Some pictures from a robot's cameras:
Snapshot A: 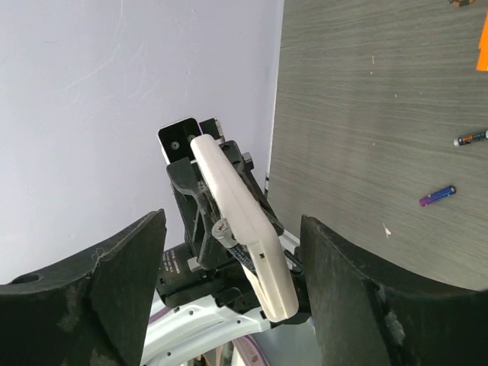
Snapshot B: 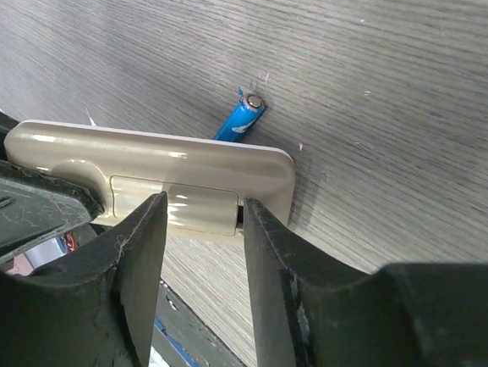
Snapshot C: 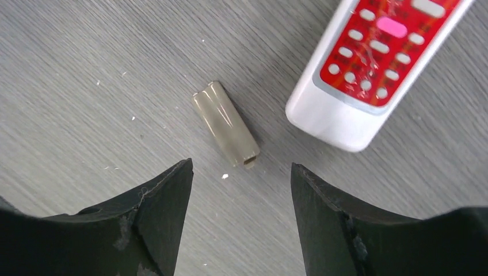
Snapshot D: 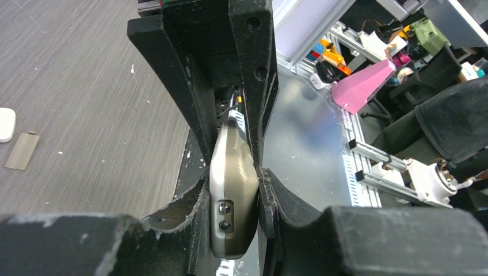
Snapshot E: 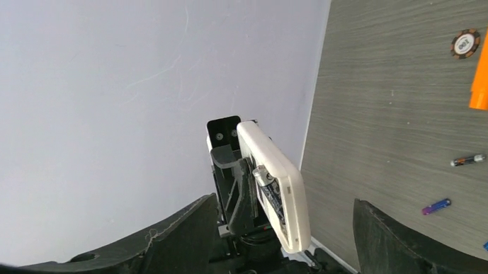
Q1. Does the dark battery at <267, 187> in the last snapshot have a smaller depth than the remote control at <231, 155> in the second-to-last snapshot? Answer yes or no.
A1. no

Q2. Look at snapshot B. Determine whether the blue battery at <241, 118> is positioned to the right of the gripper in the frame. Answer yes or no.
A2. yes

